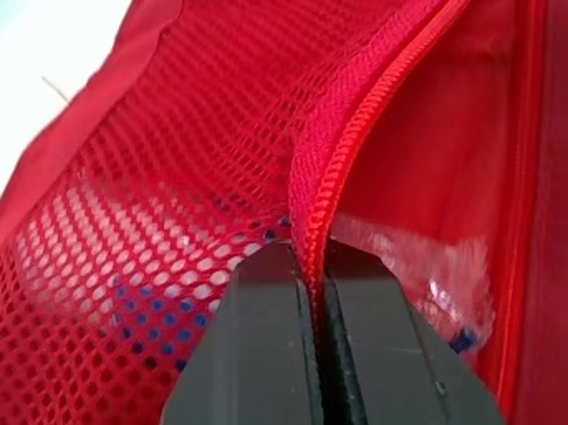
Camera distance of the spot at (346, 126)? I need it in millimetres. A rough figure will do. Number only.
113

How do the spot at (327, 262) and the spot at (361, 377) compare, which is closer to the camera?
spot at (361, 377)

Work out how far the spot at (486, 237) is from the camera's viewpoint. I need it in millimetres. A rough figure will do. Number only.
123

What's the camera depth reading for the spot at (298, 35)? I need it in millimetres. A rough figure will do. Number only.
161

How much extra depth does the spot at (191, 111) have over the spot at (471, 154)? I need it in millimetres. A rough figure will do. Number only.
22

